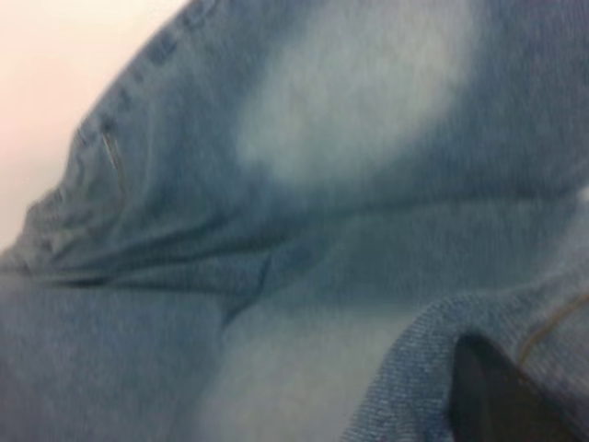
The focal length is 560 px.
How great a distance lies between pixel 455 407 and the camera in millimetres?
120

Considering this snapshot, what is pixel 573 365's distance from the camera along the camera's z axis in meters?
0.11

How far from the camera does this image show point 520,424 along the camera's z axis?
0.09 metres

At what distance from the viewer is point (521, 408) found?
0.10 m

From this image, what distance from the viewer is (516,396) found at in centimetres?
9.9

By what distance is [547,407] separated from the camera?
0.11 m

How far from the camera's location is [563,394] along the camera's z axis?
109 mm

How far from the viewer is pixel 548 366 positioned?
11.4cm

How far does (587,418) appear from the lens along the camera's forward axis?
0.10m
